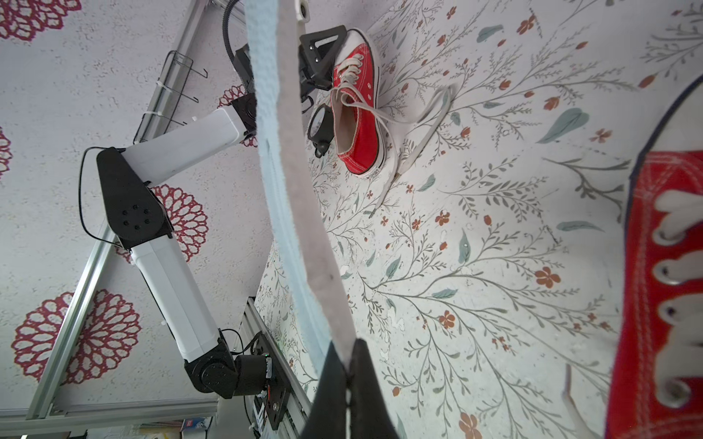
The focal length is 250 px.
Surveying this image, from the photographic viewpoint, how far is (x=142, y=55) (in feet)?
1.967

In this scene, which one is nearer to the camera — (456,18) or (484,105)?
(484,105)

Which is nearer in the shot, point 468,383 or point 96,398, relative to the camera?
point 468,383

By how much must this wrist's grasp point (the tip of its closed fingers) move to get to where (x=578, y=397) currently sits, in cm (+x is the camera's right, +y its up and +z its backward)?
(13.9, -5.3, -5.4)

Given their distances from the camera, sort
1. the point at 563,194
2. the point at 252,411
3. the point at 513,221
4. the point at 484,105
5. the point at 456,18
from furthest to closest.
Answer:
the point at 252,411
the point at 456,18
the point at 484,105
the point at 513,221
the point at 563,194

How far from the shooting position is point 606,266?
0.155m

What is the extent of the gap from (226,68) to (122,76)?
0.238m

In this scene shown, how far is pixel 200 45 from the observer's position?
663mm

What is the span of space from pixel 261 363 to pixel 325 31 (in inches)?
22.52

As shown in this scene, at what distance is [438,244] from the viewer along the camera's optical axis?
10.31 inches

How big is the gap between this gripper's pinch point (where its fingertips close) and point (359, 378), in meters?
0.023

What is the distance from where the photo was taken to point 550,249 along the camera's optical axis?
0.181 meters

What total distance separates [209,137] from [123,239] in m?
0.186

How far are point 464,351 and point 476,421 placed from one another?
0.045 m

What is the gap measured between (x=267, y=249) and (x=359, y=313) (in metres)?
0.534

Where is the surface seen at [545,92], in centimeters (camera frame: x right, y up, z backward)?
(17.4, 10.1, -21.6)

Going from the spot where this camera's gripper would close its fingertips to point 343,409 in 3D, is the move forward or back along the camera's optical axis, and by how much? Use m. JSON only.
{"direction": "back", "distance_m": 0.032}

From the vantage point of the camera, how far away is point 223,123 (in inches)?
16.48

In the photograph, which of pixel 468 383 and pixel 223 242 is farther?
pixel 223 242

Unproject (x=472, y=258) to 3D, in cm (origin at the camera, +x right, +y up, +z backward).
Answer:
(11.4, -3.8, -22.8)

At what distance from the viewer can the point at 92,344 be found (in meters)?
0.584

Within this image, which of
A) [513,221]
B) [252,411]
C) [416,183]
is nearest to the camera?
[513,221]

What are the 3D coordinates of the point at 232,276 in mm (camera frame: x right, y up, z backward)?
(-349, -173, -741)

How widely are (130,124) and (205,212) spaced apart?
0.835ft

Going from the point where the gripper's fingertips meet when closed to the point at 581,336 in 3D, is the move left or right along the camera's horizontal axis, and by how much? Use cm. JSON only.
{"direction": "right", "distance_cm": 14.7}

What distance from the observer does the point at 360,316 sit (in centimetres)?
32.7

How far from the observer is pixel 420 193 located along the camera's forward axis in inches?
11.91
